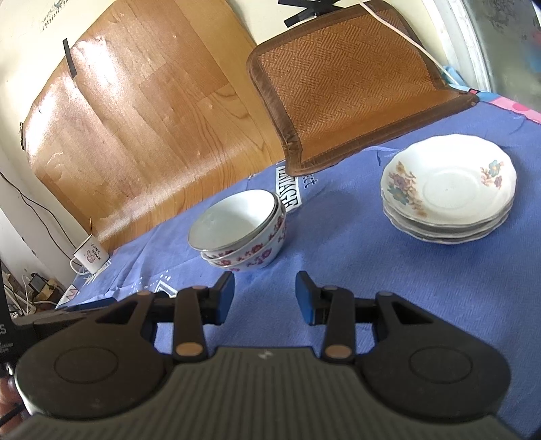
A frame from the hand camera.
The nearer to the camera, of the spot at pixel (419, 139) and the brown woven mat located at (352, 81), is the spot at pixel (419, 139).
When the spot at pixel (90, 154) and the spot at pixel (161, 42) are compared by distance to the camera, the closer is the spot at pixel (161, 42).
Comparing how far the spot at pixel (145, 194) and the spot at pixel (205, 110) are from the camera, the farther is the spot at pixel (145, 194).
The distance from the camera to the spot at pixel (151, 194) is 61.7 centimeters.
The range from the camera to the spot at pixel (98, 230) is 69.2 centimeters.
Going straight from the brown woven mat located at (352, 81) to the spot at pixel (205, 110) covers 30.9 centimeters.
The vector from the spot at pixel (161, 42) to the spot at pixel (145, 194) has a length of 38.8 centimeters.
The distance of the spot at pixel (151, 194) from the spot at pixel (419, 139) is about 60.7 centimeters.
